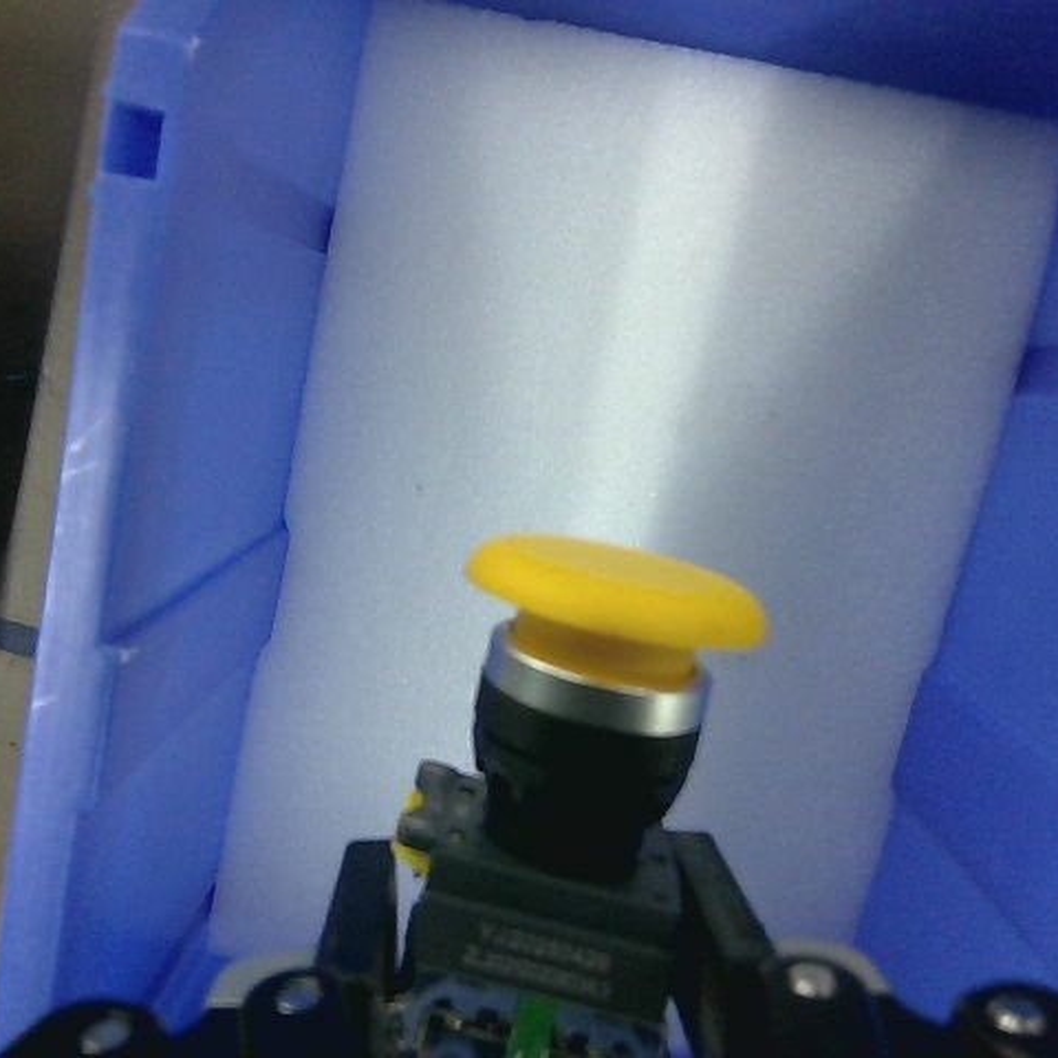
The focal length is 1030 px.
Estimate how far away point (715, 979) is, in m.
0.121
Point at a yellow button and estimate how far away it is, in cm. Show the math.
Location: (611, 616)
Edges: (485, 589), (757, 643)
Size in pixels = sqrt((757 - 485)^2 + (643 - 589)^2) = 277 px
Real size: about 3.6 cm
Distance = focal length * real size / size in pixels = 1030 * 3.6 / 277 = 13.4 cm
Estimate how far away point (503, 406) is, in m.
0.258
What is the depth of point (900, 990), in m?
0.250
